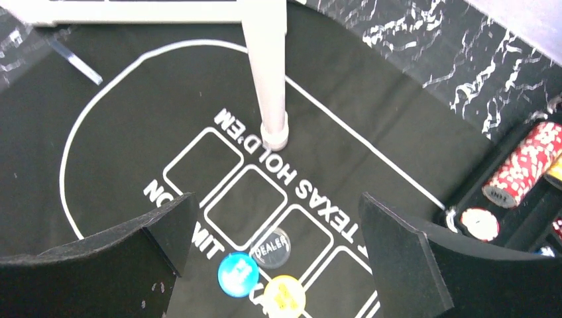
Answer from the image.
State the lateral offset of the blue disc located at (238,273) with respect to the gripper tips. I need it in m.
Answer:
Left: 0.050 m
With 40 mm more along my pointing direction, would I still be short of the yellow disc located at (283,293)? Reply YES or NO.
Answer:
NO
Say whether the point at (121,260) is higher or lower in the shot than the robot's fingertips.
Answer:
Lower
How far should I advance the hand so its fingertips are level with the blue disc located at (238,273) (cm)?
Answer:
4.0 cm
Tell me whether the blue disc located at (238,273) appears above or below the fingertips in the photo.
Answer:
Below
